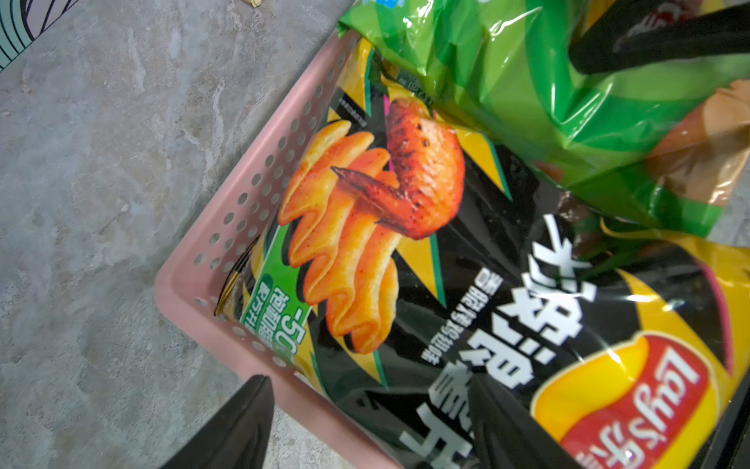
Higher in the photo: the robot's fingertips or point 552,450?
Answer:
the robot's fingertips
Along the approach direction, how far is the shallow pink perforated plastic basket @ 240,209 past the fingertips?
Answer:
103 millimeters
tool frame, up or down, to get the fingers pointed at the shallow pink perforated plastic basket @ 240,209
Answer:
up
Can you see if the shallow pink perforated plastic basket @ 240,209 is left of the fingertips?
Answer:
yep
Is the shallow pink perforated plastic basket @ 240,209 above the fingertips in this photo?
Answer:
yep
